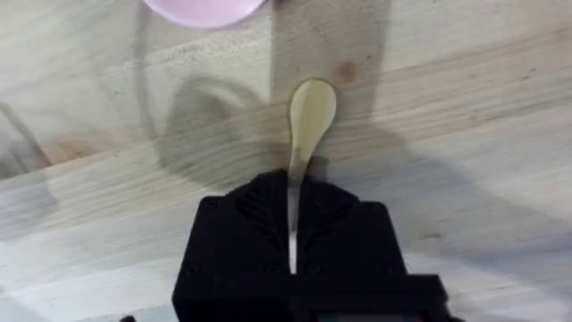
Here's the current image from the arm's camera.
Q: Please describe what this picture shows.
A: A black gripper holds a small, light-coloured spoon above a pale wood-grain surface, with part of a pink object at the top edge and shadows all around.
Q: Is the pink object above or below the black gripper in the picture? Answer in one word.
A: Above
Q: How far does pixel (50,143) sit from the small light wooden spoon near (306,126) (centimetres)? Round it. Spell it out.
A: Sixteen centimetres.
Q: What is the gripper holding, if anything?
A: The gripper is holding a small, light-coloured spoon by its handle.
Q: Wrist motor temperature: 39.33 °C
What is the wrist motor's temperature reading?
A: 39.33 °C
